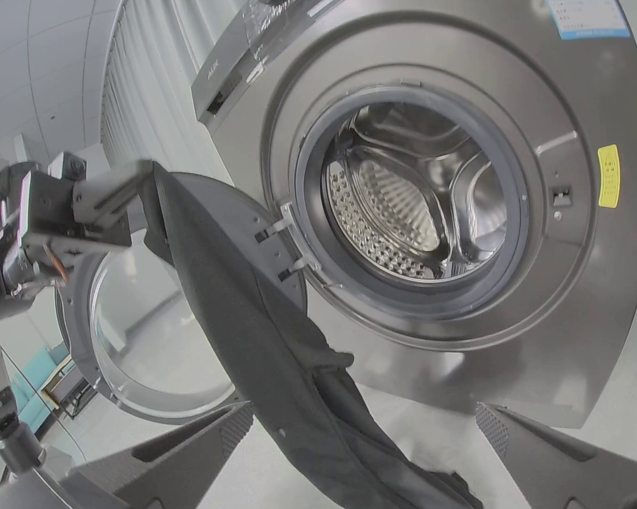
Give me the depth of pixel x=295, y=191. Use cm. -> 37.3 cm
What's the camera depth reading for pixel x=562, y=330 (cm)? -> 18.6 cm
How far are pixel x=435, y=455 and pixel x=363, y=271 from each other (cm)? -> 41.8 cm
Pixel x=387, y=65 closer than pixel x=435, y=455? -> Yes
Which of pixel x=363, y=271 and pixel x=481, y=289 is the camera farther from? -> Pixel x=363, y=271
